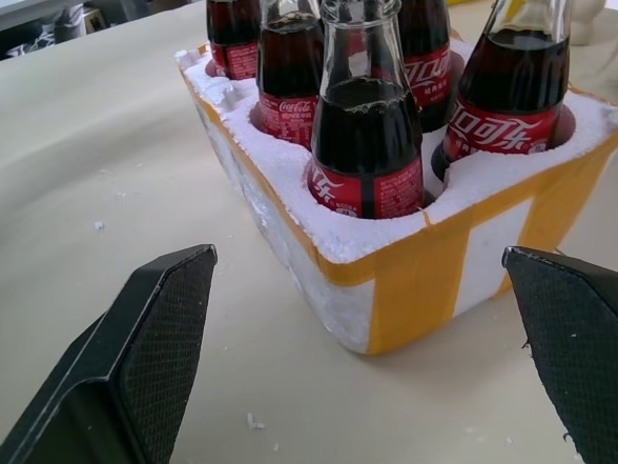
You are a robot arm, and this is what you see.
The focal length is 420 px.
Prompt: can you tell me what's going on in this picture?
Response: glass bottles of dark soda with red labels sit in a white foam holder with yellow tape, on a pale surface in front of two black gripper fingers.

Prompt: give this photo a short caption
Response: soda bottles in a taped foam holder

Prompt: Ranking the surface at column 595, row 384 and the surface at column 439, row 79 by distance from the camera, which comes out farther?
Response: The surface at column 439, row 79.

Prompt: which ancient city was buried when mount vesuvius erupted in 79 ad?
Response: pompeii was buried, along with nearby herculaneum.

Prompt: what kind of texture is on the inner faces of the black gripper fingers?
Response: a fine grid of tiny bumps

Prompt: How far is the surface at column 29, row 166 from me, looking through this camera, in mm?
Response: About 423 millimetres.

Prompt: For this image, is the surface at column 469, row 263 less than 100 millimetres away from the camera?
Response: No.

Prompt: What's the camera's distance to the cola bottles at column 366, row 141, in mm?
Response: About 159 millimetres.

